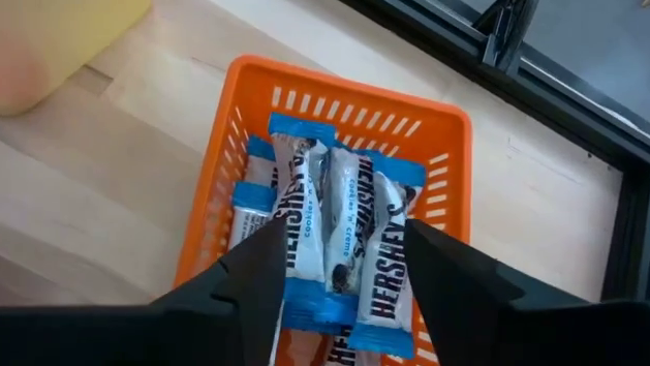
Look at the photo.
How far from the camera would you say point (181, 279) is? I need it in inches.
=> 4.7
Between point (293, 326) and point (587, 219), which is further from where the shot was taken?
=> point (587, 219)
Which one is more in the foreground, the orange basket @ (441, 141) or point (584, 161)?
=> orange basket @ (441, 141)
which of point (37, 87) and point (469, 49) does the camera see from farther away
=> point (469, 49)
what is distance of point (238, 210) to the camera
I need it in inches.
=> 6.3
